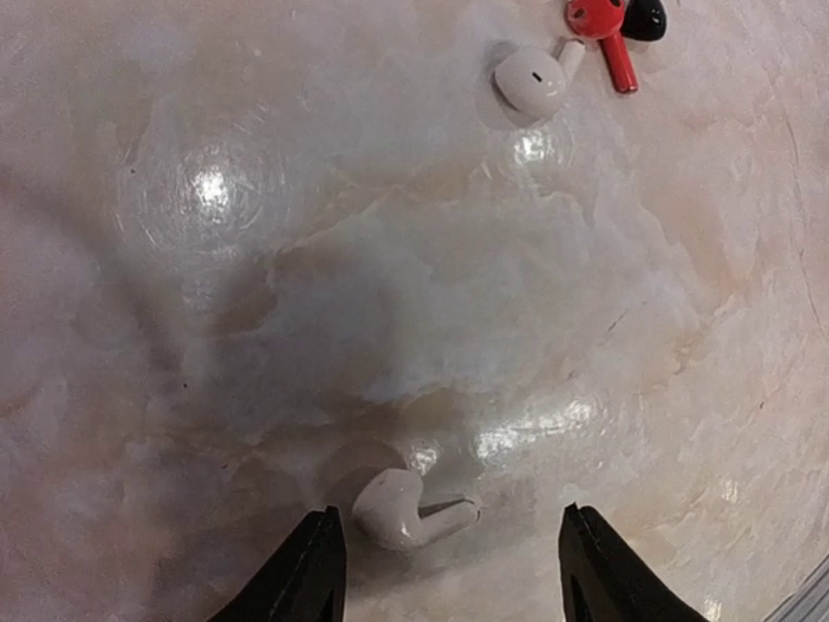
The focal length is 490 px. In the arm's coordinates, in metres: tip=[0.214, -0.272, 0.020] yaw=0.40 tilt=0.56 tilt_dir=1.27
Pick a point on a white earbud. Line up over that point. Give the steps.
White earbud: at (534, 81)
Going straight down, the gripper lands at: (430, 508)
Error right in the picture ≈ 0.024 m
Error up in the picture ≈ 0.097 m
Picture right, in the arm's axes = (cos(yaw), sin(yaw)) = (cos(0.40), sin(0.40)) = (0.921, 0.389)
Picture up, in the arm's axes = (-sin(yaw), cos(yaw)) = (-0.389, 0.921)
Move = error right × picture right + error up × picture up = 0.024 × (0.921, 0.389) + 0.097 × (-0.389, 0.921) = (-0.016, 0.099) m
New position = tip + move = (0.214, -0.272) + (-0.016, 0.099) = (0.198, -0.173) m
Length of the move = √((-0.016)² + 0.099²) = 0.100 m
Already lined up (within 0.02 m)? 0.100 ≥ 0.02, so no
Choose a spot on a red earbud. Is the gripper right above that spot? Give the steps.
Red earbud: at (596, 13)
Going straight down, the gripper lands at: (430, 508)
Error right in the picture ≈ 0.045 m
Error up in the picture ≈ 0.122 m
Picture right, in the arm's axes = (cos(yaw), sin(yaw)) = (cos(0.40), sin(0.40)) = (0.921, 0.389)
Picture up, in the arm's axes = (-sin(yaw), cos(yaw)) = (-0.389, 0.921)
Move = error right × picture right + error up × picture up = 0.045 × (0.921, 0.389) + 0.122 × (-0.389, 0.921) = (-0.006, 0.130) m
New position = tip + move = (0.214, -0.272) + (-0.006, 0.130) = (0.208, -0.142) m
Length of the move = √((-0.006)² + 0.130²) = 0.130 m
Lined up (within 0.02 m)? 0.130 ≥ 0.02, so no
